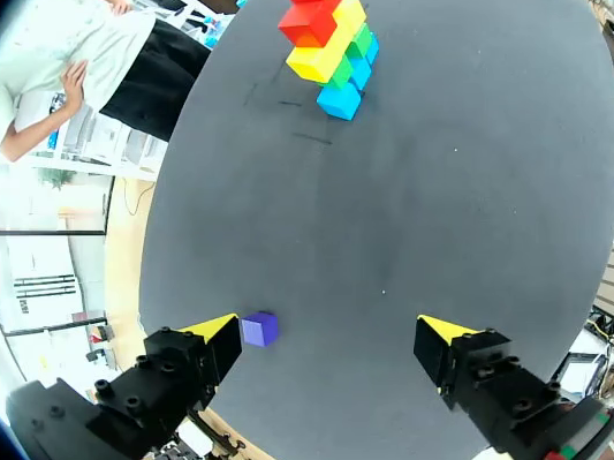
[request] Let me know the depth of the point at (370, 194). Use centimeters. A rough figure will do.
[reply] Approx. 22 cm
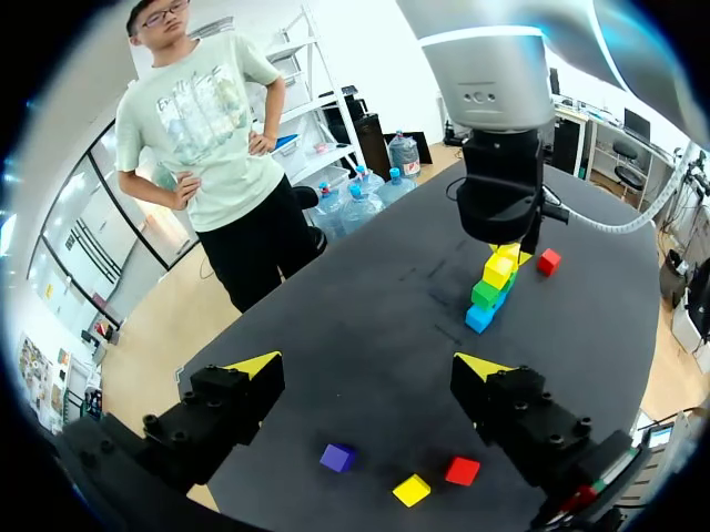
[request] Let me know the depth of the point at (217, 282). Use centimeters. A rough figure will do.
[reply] Approx. 186 cm
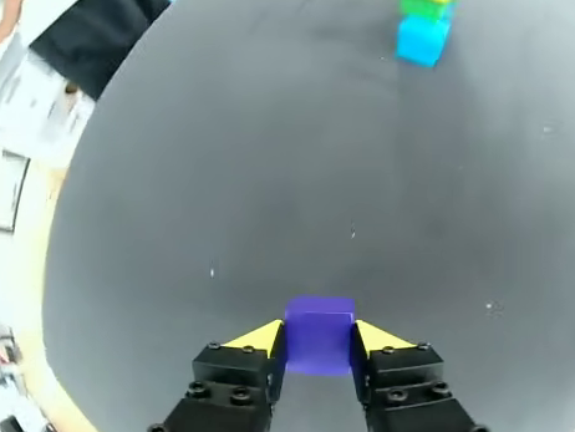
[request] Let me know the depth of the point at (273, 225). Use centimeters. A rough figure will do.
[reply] Approx. 17 cm
